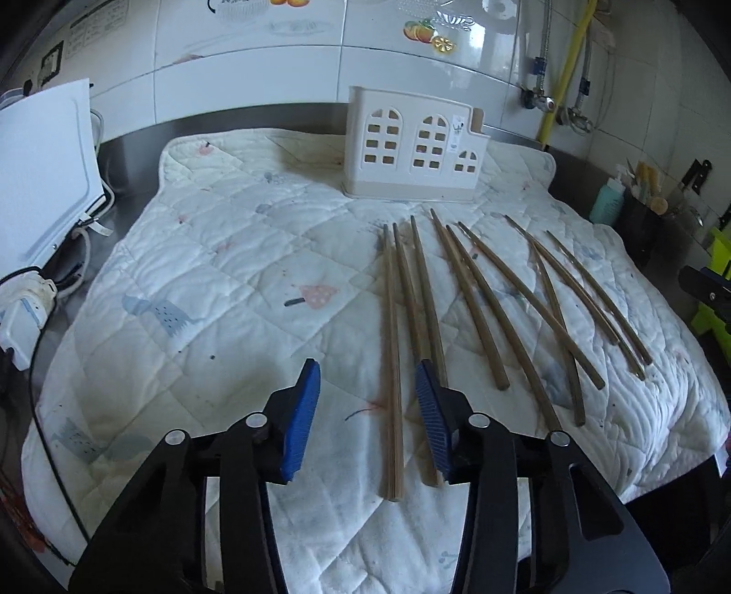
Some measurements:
Point (341, 310) closer than the cream house-shaped utensil holder at (414, 146)? Return a boolean. True
How far is it from the cream house-shaped utensil holder at (414, 146) over to the white quilted mat at (229, 283)? Round it. Spell it out. Twenty-six centimetres
Is the white quilted mat at (229, 283) or point (556, 368) the nearer one? Point (556, 368)
